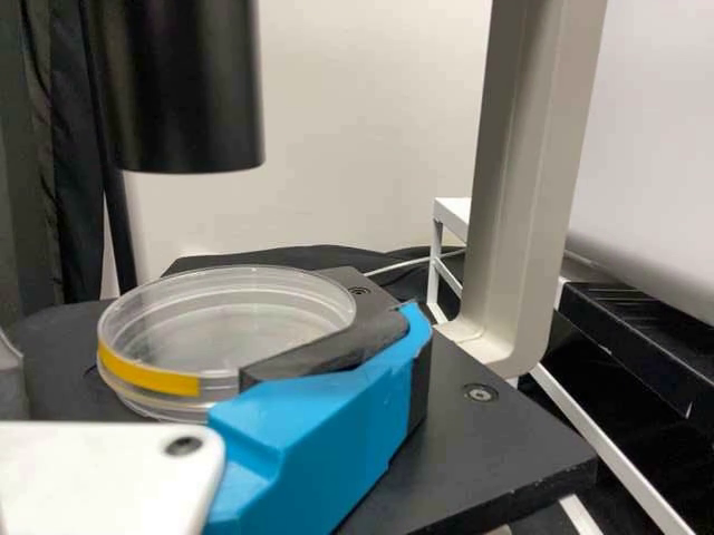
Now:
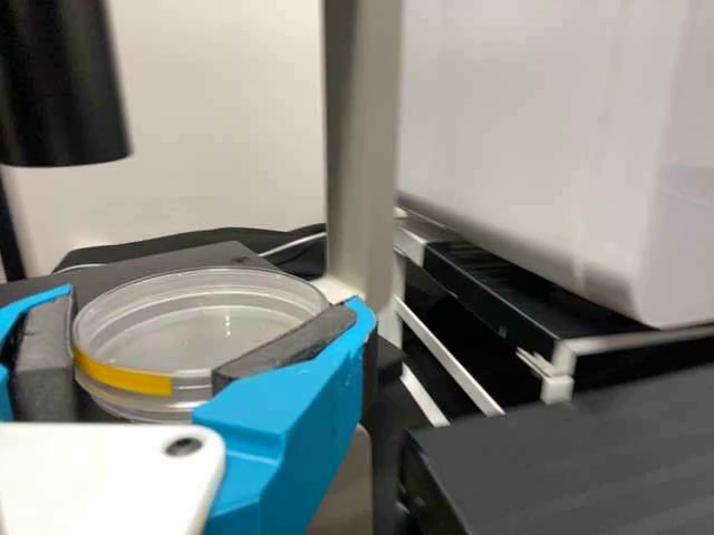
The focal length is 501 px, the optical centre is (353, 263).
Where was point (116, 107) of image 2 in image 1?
[249, 107]
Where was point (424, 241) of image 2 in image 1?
[565, 280]
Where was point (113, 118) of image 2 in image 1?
[245, 120]
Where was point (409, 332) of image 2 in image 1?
[533, 382]
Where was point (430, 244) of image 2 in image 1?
[572, 284]
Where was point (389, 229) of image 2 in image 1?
[553, 269]
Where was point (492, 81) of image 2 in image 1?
[685, 91]
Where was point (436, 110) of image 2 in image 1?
[595, 126]
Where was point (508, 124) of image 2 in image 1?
[708, 144]
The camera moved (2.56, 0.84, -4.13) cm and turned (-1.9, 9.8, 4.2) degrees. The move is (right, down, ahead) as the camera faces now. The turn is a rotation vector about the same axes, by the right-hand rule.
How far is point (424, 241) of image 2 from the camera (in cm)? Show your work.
Same point in image 1: (565, 280)
Lens distortion: small
Corrected for the turn = (565, 280) rotated by (1.9, -9.8, -4.2) degrees = (470, 251)
Disparity in x = 470 - 424 = 46 px
Pixels from centre = 470 - 353 = 117 px
Depth = (focal length * move right - pixels from centre * move ahead) / disparity = (501 * 2.56 - 117 * (-4.13)) / 46 = (1282.56 - (-483.21)) / 46 = 1765.77 / 46 = 38.4 cm
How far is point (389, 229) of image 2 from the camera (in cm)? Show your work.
Same point in image 1: (553, 269)
Lens distortion: small
Corrected for the turn = (553, 269) rotated by (1.9, -9.8, -4.2) degrees = (459, 242)
Disparity in x = 459 - 389 = 70 px
Pixels from centre = 459 - 353 = 106 px
Depth = (focal length * move right - pixels from centre * move ahead) / disparity = (501 * 2.56 - 106 * (-4.13)) / 70 = (1282.56 - (-437.78)) / 70 = 1720.34 / 70 = 24.6 cm
